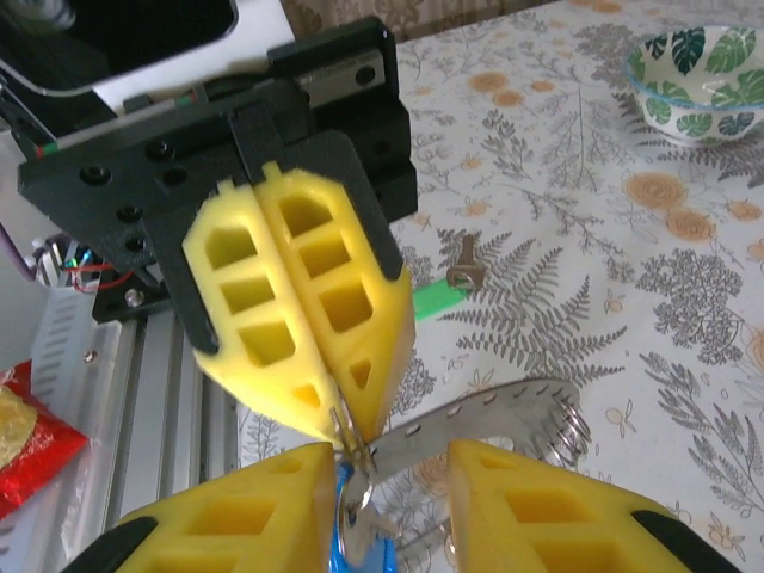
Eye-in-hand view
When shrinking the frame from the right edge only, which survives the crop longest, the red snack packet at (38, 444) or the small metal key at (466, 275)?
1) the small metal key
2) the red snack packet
2) the red snack packet
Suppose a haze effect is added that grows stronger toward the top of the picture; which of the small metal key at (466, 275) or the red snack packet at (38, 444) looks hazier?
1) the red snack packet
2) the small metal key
2) the small metal key
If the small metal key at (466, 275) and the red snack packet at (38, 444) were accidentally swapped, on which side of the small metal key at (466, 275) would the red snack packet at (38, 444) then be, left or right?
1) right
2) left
1) right
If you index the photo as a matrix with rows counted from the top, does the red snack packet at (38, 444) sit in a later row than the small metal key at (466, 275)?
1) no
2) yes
2) yes
